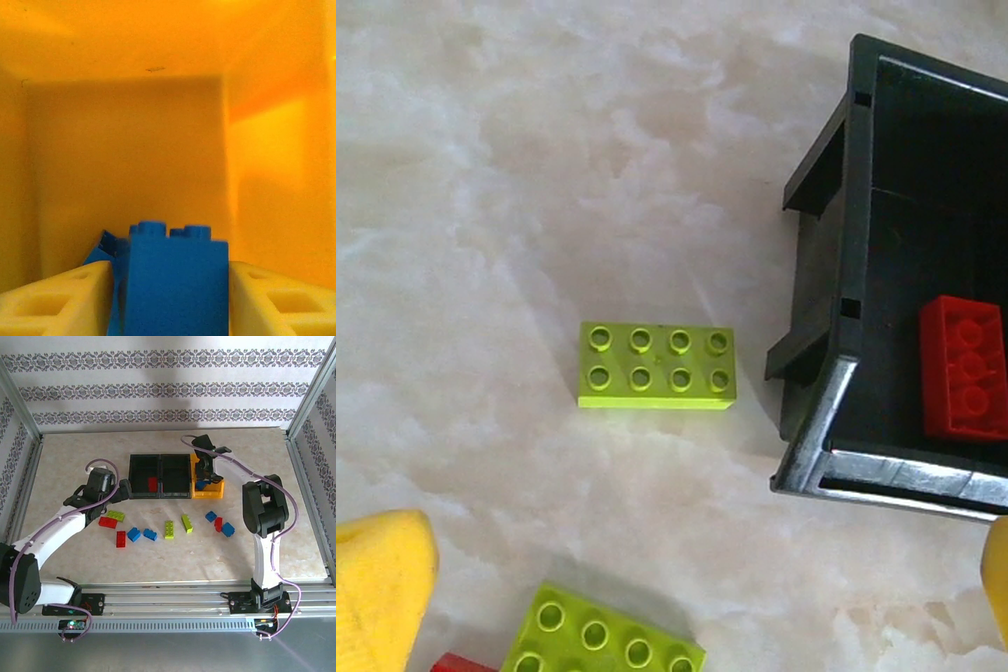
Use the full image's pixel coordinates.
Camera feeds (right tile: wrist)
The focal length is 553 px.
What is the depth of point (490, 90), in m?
0.269
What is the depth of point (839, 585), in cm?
22.9
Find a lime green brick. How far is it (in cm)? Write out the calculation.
Pixel: (655, 366)
Opposite edges: (581, 364), (735, 368)
Apparent span = sqrt((735 - 581)**2 + (368 - 364)**2) = 154 px
Real span ~ 6.2 cm
Distance from the camera = focal length * real span / apparent span = 553 * 6.2 / 154 = 22.3 cm
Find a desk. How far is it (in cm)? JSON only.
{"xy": [476, 168], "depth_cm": 25.4}
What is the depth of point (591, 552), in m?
0.213
